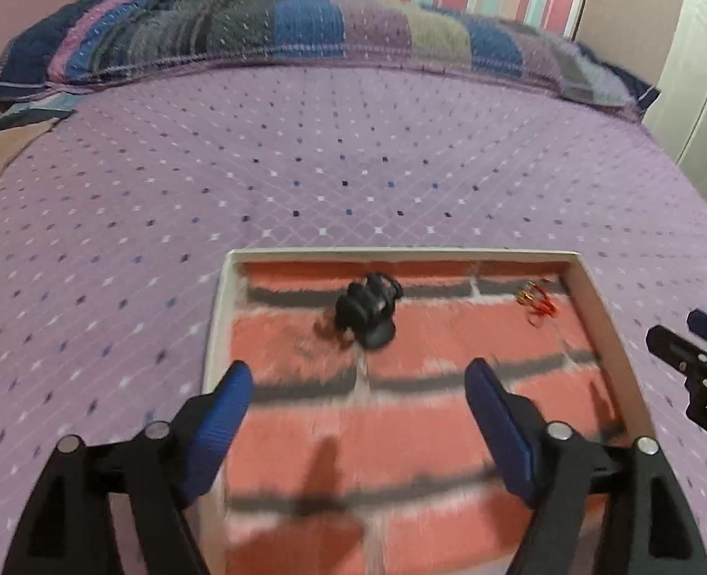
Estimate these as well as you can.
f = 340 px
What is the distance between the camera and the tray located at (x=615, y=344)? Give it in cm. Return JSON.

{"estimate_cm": 24.0}

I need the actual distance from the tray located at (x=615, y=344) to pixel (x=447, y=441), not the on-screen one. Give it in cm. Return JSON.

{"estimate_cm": 18.4}

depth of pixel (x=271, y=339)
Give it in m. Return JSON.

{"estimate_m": 0.250}

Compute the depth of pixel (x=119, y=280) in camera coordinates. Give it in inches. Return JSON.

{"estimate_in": 10.6}

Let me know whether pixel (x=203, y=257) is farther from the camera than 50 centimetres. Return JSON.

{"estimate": false}

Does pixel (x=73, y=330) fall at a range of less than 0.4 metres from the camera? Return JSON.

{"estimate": true}

